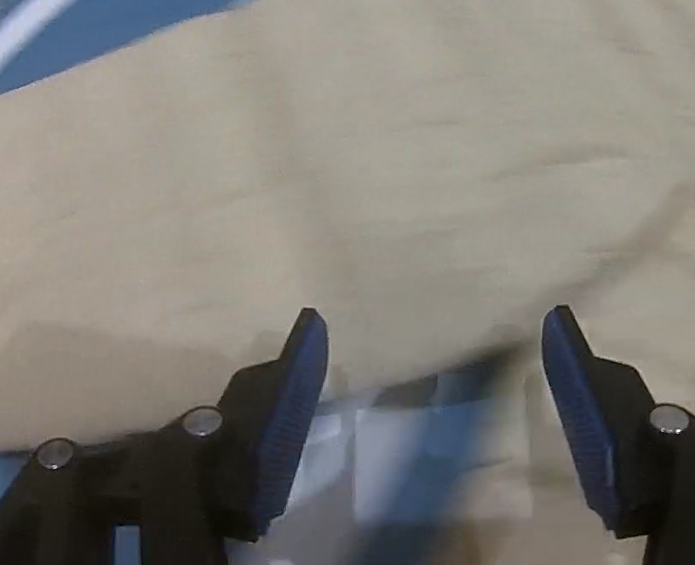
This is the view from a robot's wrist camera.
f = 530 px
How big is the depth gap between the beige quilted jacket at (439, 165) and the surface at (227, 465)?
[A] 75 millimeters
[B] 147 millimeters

[A]

